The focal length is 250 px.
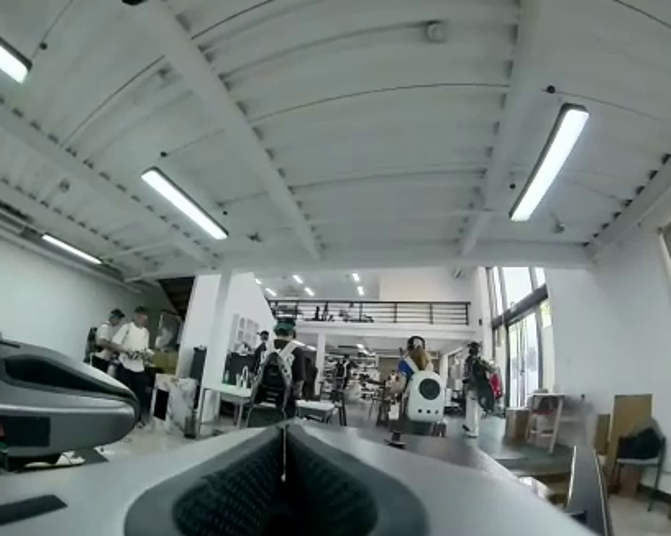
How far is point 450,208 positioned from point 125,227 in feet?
15.544

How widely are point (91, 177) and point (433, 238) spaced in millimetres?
4514

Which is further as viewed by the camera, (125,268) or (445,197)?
(125,268)

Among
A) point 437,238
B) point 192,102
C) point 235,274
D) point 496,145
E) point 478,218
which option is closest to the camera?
point 192,102

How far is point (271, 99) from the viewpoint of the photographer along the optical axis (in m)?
1.731

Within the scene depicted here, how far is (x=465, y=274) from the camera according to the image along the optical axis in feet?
18.824

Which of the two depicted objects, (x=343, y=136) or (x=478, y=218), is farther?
(x=478, y=218)

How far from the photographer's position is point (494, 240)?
338.3cm

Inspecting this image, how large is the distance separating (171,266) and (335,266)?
300.1 cm

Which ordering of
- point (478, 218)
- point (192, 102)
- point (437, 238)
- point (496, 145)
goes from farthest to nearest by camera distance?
point (437, 238) → point (478, 218) → point (496, 145) → point (192, 102)

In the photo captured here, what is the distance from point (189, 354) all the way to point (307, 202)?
10.661 feet

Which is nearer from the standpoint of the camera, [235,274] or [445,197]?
[445,197]

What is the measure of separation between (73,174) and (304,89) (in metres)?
2.803

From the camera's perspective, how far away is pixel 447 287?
18.573 feet

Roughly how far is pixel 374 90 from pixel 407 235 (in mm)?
2055

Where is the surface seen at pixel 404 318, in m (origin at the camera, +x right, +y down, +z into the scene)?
(1.599, 1.135, 5.654)

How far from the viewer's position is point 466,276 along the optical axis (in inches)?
225.29

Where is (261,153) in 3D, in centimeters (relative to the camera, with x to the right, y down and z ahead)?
(-63.3, -106.0, 211.6)

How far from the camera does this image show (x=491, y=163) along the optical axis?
6.999 feet

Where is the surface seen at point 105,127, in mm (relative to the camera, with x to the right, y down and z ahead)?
(-2093, -1466, 1628)

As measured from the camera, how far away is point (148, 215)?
290.5 centimetres

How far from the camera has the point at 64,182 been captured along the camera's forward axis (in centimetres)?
210.1

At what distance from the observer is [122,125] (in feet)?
5.473
